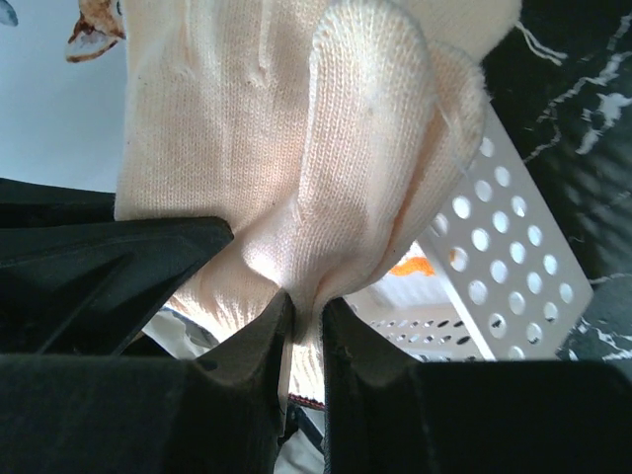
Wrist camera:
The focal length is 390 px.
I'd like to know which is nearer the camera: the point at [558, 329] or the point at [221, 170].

The point at [221, 170], by the look of it.

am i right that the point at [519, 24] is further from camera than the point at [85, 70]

No

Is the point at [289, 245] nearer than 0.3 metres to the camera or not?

Yes

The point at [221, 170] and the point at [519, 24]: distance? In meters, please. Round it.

My estimate is 0.13 metres.

